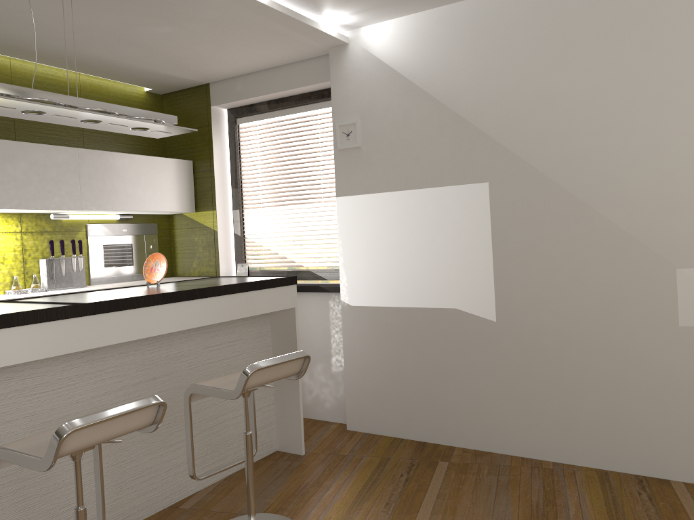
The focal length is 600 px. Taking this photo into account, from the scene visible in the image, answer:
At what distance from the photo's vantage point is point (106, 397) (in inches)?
112

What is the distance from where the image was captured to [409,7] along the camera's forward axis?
3696mm

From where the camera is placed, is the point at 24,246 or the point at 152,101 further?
the point at 152,101

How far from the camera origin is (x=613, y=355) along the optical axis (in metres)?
3.29

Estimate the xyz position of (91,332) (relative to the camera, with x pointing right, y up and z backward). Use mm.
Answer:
(-1083, -308, -2545)

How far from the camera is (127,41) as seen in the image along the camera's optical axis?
3815 millimetres

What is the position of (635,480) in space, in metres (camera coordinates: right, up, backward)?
(1.53, -1.17, -3.19)

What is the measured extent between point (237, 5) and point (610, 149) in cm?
218

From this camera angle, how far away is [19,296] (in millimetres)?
3796

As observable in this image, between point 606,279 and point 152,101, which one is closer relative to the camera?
point 606,279

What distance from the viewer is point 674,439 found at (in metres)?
3.15

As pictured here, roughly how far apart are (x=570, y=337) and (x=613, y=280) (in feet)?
1.30

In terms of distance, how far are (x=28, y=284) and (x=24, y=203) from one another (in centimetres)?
65

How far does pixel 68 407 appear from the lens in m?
2.67

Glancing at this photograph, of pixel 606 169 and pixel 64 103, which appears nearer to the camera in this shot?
pixel 64 103

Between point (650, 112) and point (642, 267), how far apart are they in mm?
810

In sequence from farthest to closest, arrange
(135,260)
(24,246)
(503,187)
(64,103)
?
(135,260)
(24,246)
(503,187)
(64,103)

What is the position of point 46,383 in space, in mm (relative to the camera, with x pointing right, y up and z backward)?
(-1294, -532, -2587)

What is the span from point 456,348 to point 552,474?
90 centimetres

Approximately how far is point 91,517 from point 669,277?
307cm

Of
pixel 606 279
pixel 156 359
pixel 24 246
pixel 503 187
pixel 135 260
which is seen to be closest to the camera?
pixel 156 359

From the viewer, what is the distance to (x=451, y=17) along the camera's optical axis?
367 centimetres

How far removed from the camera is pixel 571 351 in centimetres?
340
